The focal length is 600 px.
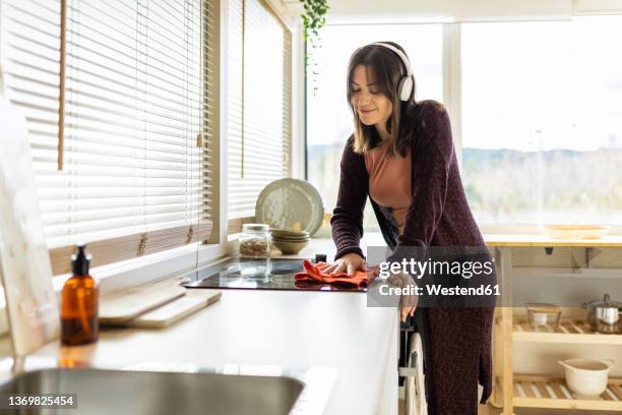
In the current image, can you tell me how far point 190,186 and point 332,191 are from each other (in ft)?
5.25

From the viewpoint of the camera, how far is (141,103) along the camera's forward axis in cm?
164

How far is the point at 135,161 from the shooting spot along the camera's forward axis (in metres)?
1.60

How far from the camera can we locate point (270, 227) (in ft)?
8.59

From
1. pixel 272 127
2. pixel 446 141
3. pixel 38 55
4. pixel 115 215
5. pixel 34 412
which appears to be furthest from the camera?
pixel 272 127

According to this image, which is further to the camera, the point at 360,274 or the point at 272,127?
the point at 272,127

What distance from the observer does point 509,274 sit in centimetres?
302

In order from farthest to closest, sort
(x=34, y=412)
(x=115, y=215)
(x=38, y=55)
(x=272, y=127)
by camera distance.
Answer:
(x=272, y=127) > (x=115, y=215) > (x=38, y=55) > (x=34, y=412)

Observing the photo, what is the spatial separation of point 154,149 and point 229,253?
2.28ft

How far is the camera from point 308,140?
353 centimetres

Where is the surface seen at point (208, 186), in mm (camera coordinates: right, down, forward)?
(-361, -74, 2137)

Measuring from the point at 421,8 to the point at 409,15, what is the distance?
0.08m

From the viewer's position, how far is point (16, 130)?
1.01 metres

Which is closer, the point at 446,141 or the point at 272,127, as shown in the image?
the point at 446,141

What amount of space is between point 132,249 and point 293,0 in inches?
74.0

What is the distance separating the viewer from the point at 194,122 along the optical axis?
202 centimetres

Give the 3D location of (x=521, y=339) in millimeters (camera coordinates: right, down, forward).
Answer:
(1048, 654, 3006)

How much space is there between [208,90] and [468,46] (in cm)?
183

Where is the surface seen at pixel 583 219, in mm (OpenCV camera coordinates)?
(1500, 64, 3324)

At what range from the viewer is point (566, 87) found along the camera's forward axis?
335cm

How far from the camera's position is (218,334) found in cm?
109

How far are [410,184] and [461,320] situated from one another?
17.8 inches

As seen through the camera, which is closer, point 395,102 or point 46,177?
point 46,177
